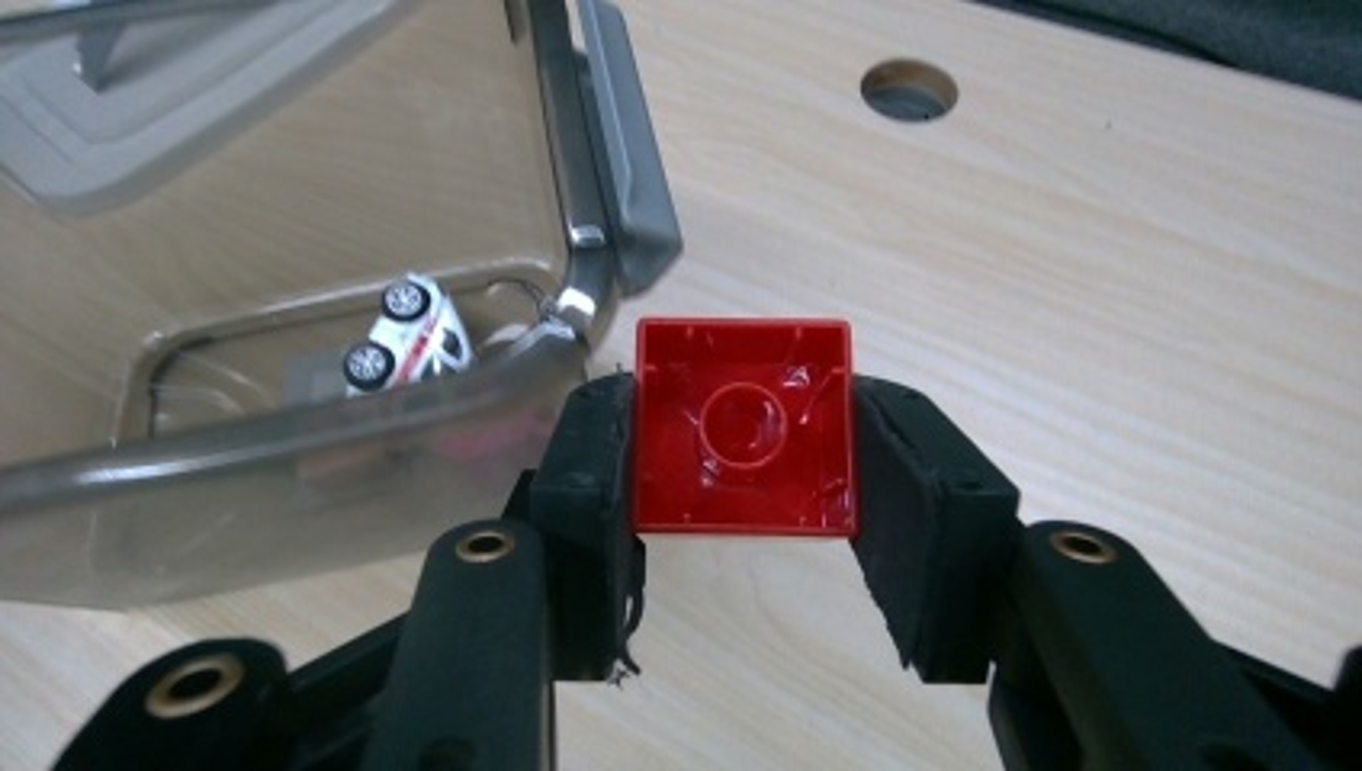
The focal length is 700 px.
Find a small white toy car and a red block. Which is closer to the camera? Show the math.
Small white toy car: pixel (406, 335), depth ≈ 24.9 cm
Red block: pixel (743, 425), depth ≈ 10.3 cm
Comparison: 10.3 < 24.9
Answer: red block
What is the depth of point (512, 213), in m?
0.297
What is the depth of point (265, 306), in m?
0.312
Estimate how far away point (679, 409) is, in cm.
10.6
